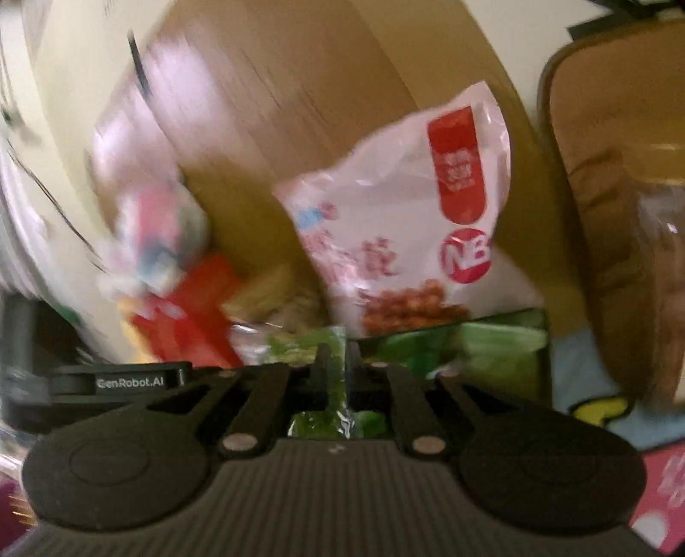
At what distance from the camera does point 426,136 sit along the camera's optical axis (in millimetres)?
249

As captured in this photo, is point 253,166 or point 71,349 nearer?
point 253,166

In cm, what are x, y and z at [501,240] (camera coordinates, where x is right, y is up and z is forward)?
(16.2, 3.3, 27.8)

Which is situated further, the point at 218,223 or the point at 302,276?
the point at 218,223

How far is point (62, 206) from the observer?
599 millimetres

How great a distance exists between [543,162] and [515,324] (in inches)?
6.23

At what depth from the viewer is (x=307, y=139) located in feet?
1.062

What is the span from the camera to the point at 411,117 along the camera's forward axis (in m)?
0.258

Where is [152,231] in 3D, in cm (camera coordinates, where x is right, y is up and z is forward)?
(-23.3, 5.6, 36.3)

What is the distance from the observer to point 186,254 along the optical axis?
374 millimetres

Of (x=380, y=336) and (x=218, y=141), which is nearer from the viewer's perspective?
(x=380, y=336)

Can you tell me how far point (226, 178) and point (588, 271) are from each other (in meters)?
0.447

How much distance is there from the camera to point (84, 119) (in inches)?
19.76

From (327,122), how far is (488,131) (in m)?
0.161

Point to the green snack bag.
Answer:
(338, 364)

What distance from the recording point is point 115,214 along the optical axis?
1.926 feet

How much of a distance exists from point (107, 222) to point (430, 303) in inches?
29.36

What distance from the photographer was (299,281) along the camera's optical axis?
32.4cm
